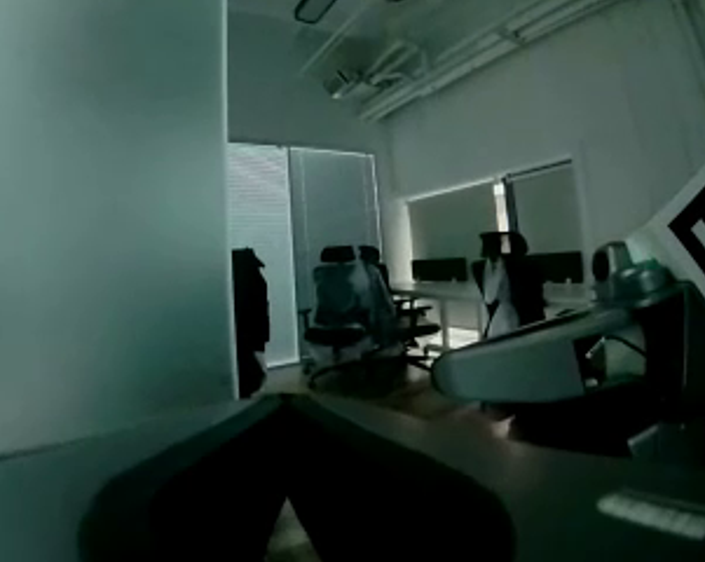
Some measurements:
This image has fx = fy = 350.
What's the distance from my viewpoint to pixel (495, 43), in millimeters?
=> 2523 mm.
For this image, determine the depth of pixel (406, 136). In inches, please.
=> 154.4 in.
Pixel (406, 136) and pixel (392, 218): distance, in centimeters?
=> 97.9 cm.
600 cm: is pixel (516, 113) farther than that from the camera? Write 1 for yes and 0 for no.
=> 0
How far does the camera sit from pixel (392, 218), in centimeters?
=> 415.3 cm.
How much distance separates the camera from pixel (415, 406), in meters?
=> 2.495 m.
